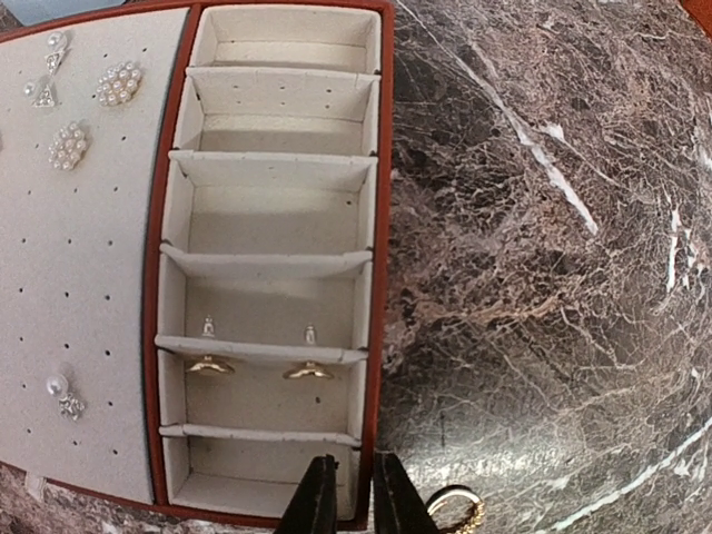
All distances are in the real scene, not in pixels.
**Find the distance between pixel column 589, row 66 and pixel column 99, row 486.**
23.6 centimetres

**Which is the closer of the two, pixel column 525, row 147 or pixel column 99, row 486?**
Pixel column 99, row 486

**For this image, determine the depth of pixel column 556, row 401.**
12.2 centimetres

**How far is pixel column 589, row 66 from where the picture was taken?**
12.8 centimetres

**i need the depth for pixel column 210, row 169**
9.5 centimetres

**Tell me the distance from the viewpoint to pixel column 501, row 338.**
12.0 centimetres

